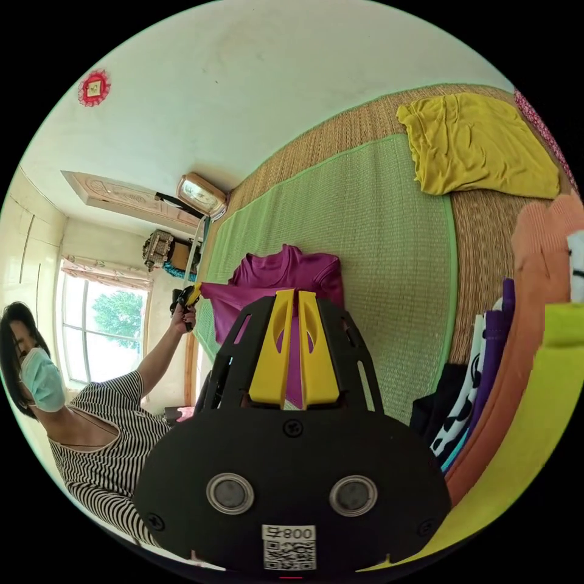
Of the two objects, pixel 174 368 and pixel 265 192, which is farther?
pixel 174 368

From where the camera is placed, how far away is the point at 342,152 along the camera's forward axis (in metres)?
0.353

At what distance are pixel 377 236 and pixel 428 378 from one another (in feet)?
0.788

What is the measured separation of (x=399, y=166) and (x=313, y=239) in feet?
0.822

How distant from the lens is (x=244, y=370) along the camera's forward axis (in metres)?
0.067

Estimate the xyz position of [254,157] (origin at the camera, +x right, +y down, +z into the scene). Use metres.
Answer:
(-0.198, -0.684, 0.666)

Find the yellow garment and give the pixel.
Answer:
(480, 146)

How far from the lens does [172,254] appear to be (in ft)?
7.141

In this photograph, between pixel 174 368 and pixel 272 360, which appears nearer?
pixel 272 360

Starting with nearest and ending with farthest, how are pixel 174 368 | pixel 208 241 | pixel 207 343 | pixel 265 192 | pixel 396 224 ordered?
1. pixel 396 224
2. pixel 265 192
3. pixel 207 343
4. pixel 208 241
5. pixel 174 368

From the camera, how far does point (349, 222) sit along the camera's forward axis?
1.043ft

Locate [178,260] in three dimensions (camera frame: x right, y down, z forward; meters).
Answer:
(-1.807, -0.549, 2.269)

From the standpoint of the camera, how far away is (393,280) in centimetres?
24.0

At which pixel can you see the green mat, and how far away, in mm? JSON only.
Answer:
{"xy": [371, 231], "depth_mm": 279}

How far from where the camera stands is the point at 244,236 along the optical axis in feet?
2.238

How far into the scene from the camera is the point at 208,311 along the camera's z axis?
2.851 feet

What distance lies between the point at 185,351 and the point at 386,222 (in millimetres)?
3901

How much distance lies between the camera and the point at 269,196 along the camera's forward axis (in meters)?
0.579

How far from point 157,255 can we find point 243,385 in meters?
2.776

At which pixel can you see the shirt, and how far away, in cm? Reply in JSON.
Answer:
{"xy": [286, 274], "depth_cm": 42.8}
